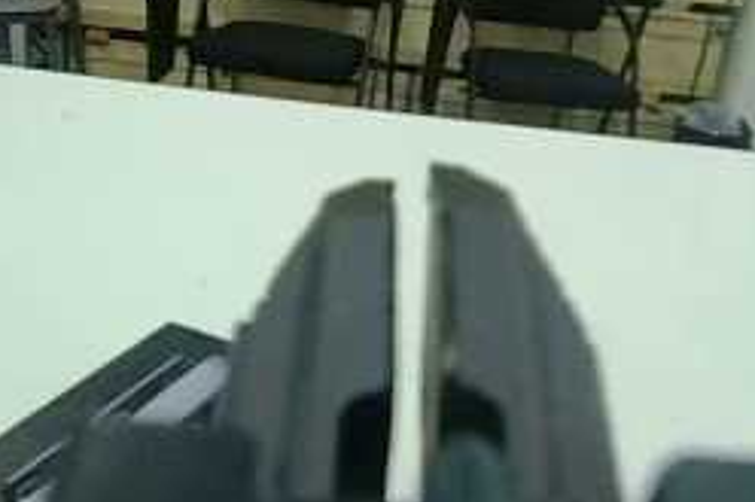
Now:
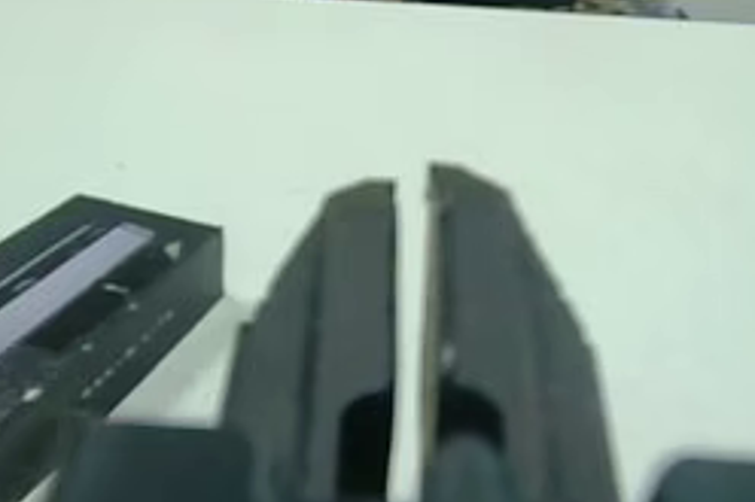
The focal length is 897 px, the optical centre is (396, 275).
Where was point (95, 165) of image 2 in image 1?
[178, 283]
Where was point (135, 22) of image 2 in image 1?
[220, 131]
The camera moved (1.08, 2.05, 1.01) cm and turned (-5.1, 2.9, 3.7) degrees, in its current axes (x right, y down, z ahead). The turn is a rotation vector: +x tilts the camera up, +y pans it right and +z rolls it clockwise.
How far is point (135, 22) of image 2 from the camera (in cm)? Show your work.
Match in image 1: (220, 131)
Lens distortion: small
Without the rotation = (220, 131) rotated by (5.1, -2.9, -3.7) degrees = (157, 59)
Parallax in y = 59 − 22 = 37 px
Pixels from centre = 59 − 275 = -216 px
Depth = (focal length × move down − pixels from centre × move ahead) / parallax = (897 × 2.05 − (-216) × 1.01) / 37 = (1838.85 − (-218.16)) / 37 = 2057.01 / 37 = 55.6 cm
